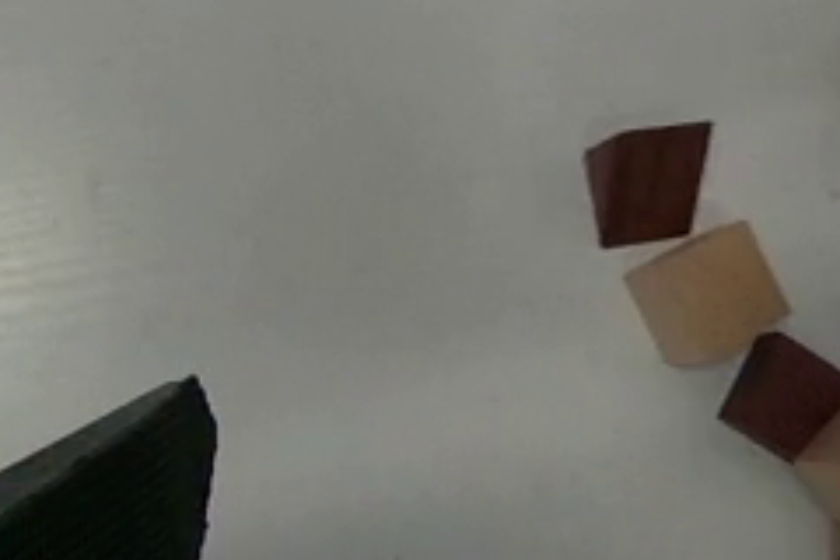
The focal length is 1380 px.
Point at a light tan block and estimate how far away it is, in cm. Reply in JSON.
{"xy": [708, 292], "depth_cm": 37.3}
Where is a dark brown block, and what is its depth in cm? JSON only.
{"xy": [789, 393], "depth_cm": 39.5}
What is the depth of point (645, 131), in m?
0.373
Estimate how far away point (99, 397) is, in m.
0.340
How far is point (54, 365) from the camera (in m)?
0.337
